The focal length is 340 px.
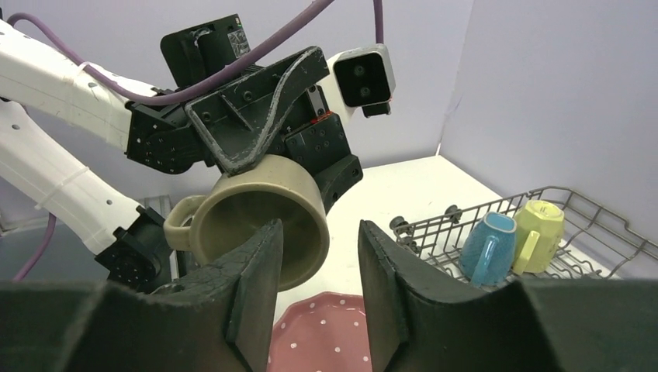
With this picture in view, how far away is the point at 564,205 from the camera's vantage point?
699mm

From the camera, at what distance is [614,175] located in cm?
61.1

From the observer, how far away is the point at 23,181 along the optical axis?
14.38 inches

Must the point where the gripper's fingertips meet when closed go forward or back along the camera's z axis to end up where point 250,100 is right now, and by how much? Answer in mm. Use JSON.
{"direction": "forward", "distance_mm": 69}

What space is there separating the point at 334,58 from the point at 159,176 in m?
0.564

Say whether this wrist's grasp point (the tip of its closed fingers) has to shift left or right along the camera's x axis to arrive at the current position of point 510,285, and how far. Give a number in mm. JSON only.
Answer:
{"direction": "right", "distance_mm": 22}

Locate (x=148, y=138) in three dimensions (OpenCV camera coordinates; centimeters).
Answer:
(-16.7, -4.4, 31.3)

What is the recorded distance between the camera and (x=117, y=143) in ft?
1.062

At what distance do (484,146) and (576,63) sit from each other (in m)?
0.270

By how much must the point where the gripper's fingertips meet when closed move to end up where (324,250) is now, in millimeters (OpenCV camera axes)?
(2, 14, 19)

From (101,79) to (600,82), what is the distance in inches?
30.26

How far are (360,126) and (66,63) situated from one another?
63.6 cm

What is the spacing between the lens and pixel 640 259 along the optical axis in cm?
58.9

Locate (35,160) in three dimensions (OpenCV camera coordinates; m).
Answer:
(-0.319, -0.027, 0.364)

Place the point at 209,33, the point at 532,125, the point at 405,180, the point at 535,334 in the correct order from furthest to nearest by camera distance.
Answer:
the point at 405,180 > the point at 532,125 > the point at 209,33 > the point at 535,334

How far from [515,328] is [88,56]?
0.707 metres

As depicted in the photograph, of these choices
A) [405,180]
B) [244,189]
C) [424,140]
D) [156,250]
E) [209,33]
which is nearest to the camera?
[244,189]

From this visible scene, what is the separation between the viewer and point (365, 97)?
0.932 feet

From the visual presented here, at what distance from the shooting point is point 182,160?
12.66 inches

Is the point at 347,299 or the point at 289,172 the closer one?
the point at 289,172

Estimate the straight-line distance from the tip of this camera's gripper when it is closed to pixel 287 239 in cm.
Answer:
4.4

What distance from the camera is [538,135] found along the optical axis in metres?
0.725

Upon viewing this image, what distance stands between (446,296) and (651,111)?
0.713m

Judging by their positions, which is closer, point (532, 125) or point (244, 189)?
point (244, 189)

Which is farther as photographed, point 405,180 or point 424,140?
point 424,140

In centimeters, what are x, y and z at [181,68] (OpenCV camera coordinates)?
(-12.7, -10.3, 29.5)

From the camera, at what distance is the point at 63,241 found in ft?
1.963
